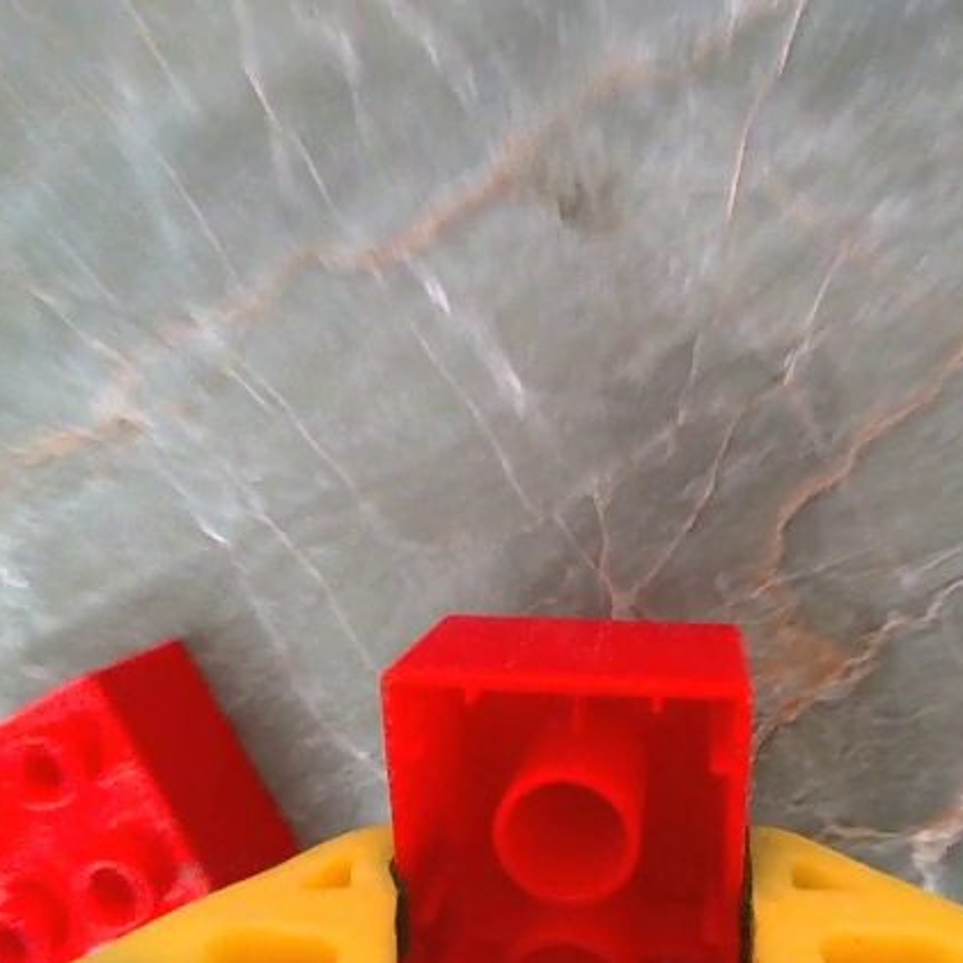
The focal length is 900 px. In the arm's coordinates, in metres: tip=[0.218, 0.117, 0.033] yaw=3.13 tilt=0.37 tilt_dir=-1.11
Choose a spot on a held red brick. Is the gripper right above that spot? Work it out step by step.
Held red brick: at (569, 783)
Where the gripper would land: (588, 879)
Gap right in the image ~ 0.001 m
Gap up in the image ~ 0.016 m
Image right, in the arm's axes = (cos(yaw), sin(yaw)) = (cos(3.13), sin(3.13)) = (-1.000, 0.012)
Image up, in the arm's axes = (-sin(yaw), cos(yaw)) = (-0.012, -1.000)
Move = gap right * image right + gap up * image up = 0.001 * (-1.000, 0.012) + 0.016 * (-0.012, -1.000) = (-0.001, -0.016) m
Target = tip + move = (0.218, 0.117) + (-0.001, -0.016) = (0.217, 0.101) m
Distance to move = sqrt((-0.001)**2 + (-0.016)**2) = 0.016 m
Lined up (within 0.02 m)? 0.016 < 0.02, so yes
